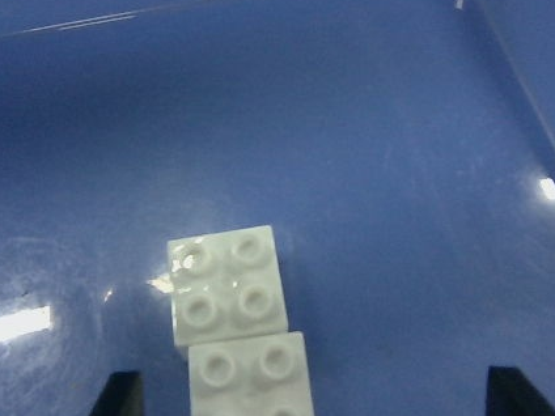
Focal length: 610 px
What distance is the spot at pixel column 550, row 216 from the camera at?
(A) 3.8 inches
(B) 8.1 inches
B

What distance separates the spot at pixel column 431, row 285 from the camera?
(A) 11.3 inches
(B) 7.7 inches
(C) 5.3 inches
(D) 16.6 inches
B

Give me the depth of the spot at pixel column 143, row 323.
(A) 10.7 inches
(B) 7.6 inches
B

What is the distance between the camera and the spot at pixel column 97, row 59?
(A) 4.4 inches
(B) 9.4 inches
B

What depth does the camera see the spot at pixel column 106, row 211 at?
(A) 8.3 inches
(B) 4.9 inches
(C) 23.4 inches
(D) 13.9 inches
A

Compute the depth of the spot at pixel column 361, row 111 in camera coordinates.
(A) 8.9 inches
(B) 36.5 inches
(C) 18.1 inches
A

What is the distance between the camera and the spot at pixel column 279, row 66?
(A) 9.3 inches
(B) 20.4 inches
A

